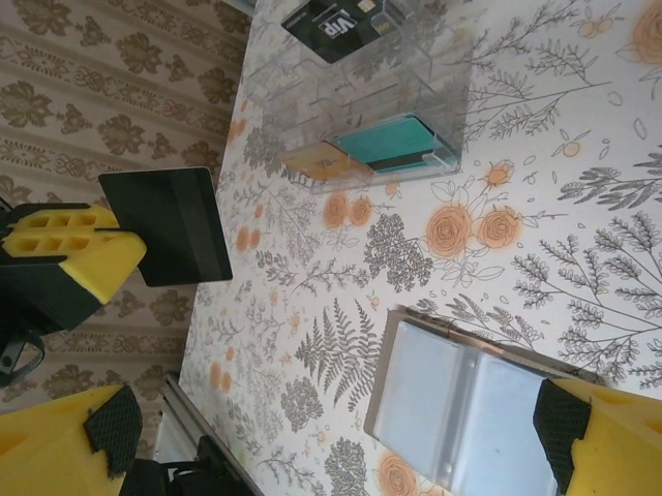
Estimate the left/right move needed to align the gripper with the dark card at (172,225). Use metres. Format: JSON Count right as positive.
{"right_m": -0.089}
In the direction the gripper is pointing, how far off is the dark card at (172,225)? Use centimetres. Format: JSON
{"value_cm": 13.6}
